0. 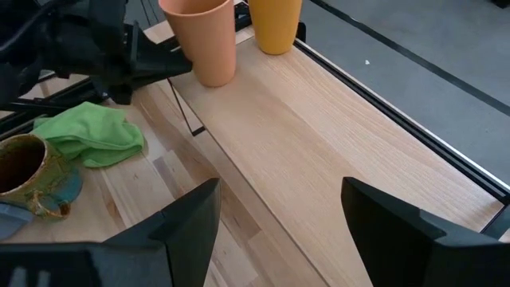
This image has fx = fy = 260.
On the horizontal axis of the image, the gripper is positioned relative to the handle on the right.
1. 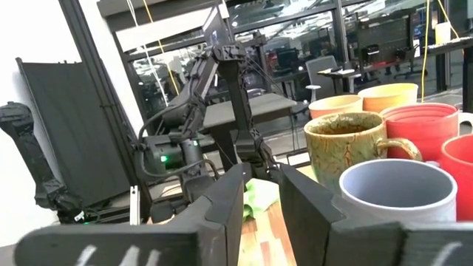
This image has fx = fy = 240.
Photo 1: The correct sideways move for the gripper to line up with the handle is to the right.
